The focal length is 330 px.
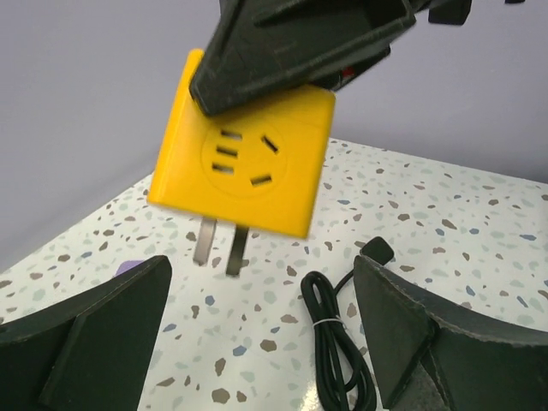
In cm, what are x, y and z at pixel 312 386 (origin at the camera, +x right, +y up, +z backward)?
(3.4, -18.2, -33.8)

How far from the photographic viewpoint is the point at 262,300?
42.2 cm

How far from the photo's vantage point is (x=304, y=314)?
0.404m

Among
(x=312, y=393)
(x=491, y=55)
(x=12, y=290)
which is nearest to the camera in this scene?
(x=312, y=393)

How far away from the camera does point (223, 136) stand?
119mm

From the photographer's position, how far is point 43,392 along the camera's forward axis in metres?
0.067

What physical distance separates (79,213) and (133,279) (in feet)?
1.828

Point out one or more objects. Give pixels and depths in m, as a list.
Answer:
- cube (244, 158): 0.119 m

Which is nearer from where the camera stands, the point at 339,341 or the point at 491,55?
the point at 339,341

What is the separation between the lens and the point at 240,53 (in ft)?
0.365

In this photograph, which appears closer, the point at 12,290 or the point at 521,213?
the point at 12,290

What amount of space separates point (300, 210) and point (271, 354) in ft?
0.954

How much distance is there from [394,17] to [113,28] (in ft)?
1.932

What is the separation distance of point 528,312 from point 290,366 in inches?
11.40

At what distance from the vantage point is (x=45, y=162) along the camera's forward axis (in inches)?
20.44

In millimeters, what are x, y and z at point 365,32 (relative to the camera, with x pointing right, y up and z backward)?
(32, 65, -123)

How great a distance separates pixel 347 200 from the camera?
1.883ft

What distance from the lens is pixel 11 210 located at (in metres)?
0.496
